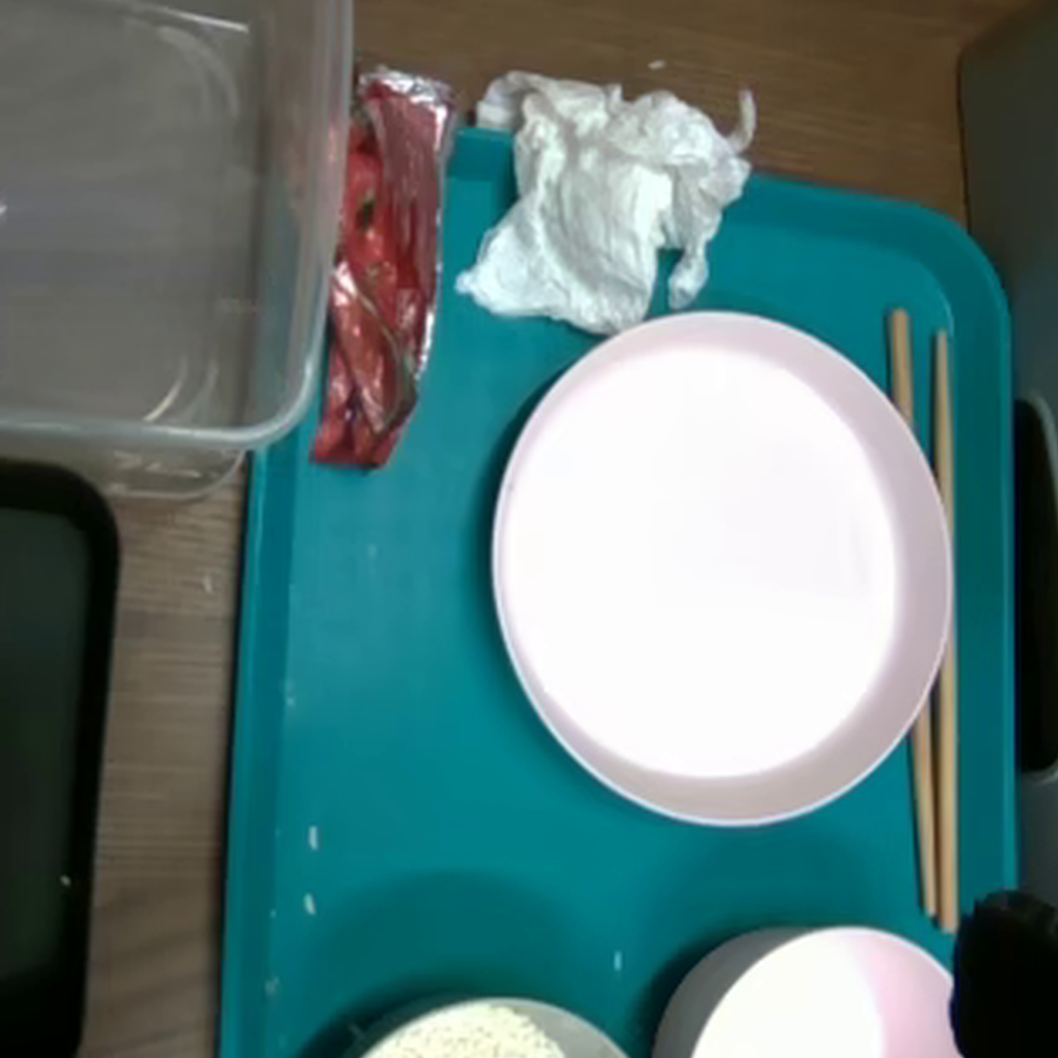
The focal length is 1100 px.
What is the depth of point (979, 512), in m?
0.447
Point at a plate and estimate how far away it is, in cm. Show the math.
Position in the image: (723, 542)
Edges: (722, 314), (722, 824)
Apparent size = 824 − 314 = 510 px
Physical size ≈ 19.0 cm
Distance from the camera = focal length × physical size / apparent size = 1100 × 19.0 / 510 = 41.0 cm
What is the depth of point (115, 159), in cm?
37.6
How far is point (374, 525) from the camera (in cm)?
38.7
